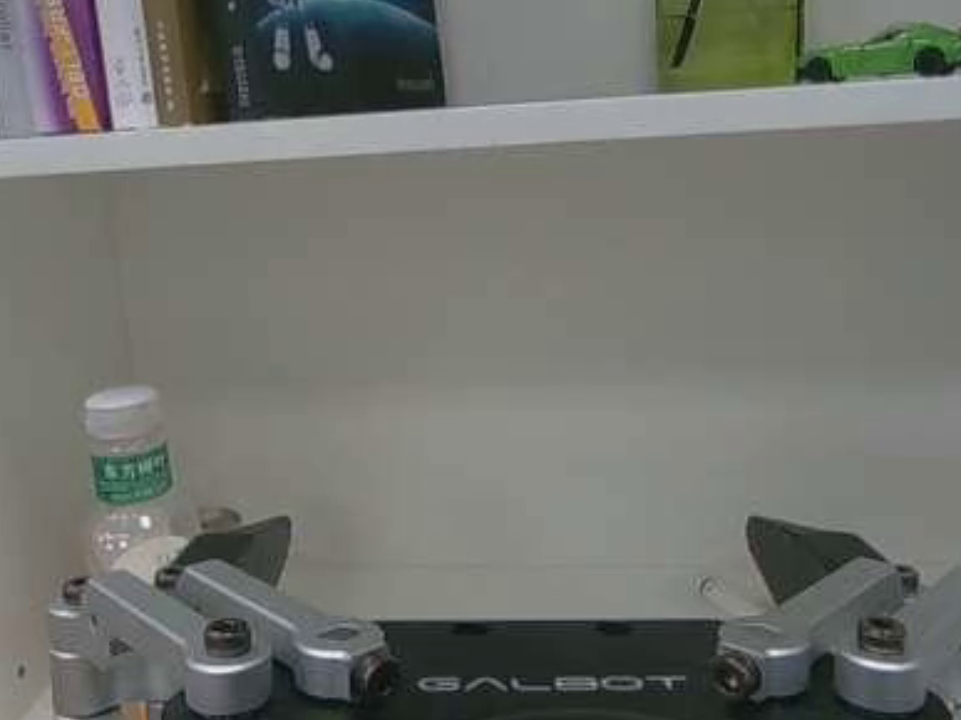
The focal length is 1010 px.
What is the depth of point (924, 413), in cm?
70.1
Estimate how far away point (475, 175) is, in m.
0.697
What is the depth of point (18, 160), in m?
0.483
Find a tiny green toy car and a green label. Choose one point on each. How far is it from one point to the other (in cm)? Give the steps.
Tiny green toy car: pixel (944, 48), depth ~ 41.3 cm
Green label: pixel (122, 477), depth ~ 53.5 cm
Gap across the image ~ 42.9 cm
Depth gap = 53.5 - 41.3 = 12.2 cm
Distance = sqrt(gap across the image**2 + depth gap**2) = sqrt(42.9**2 + 12.2**2) = 44.6 cm
